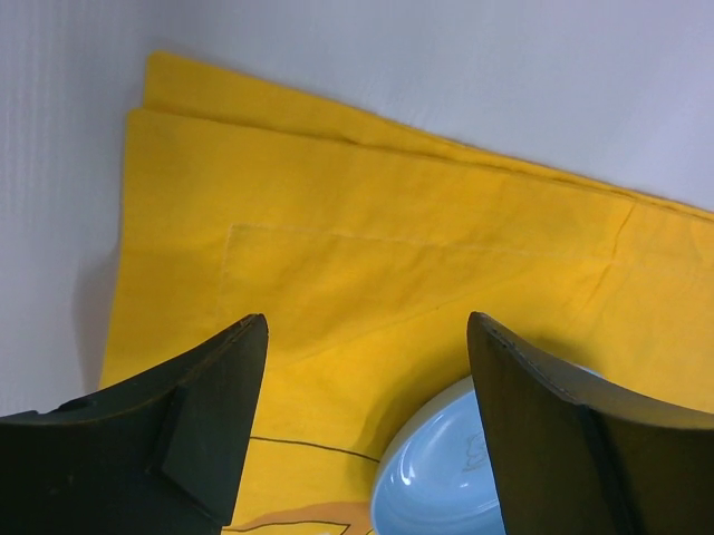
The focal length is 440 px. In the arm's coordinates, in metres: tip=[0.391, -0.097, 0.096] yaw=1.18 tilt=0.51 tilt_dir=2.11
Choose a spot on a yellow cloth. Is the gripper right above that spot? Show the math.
Yellow cloth: at (306, 211)
Going straight down, the gripper lands at: (317, 241)
Offset right in the image ≈ -0.004 m
Offset up in the image ≈ 0.016 m
Image right, in the arm's axes = (cos(yaw), sin(yaw)) = (cos(1.18), sin(1.18)) = (0.381, 0.925)
Image up, in the arm's axes = (-sin(yaw), cos(yaw)) = (-0.925, 0.381)
Move = offset right × image right + offset up × image up = -0.004 × (0.381, 0.925) + 0.016 × (-0.925, 0.381) = (-0.016, 0.002) m
Goal = tip + move = (0.391, -0.097) + (-0.016, 0.002) = (0.375, -0.095) m
Distance to move = √((-0.016)² + 0.002²) = 0.016 m
Lined up (within 0.02 m)? 0.016 < 0.02, so yes
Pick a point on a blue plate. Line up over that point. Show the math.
Blue plate: at (435, 487)
Going straight down, the gripper lands at: (317, 241)
Offset right in the image ≈ 0.082 m
Offset up in the image ≈ -0.223 m
Image right, in the arm's axes = (cos(yaw), sin(yaw)) = (cos(1.18), sin(1.18)) = (0.381, 0.925)
Image up, in the arm's axes = (-sin(yaw), cos(yaw)) = (-0.925, 0.381)
Move = offset right × image right + offset up × image up = 0.082 × (0.381, 0.925) + (-0.223) × (-0.925, 0.381) = (0.238, -0.009) m
Goal = tip + move = (0.391, -0.097) + (0.238, -0.009) = (0.629, -0.106) m
Distance to move = √(0.238² + (-0.009)²) = 0.238 m
Lined up before moving (within 0.02 m)? 0.238 ≥ 0.02, so no
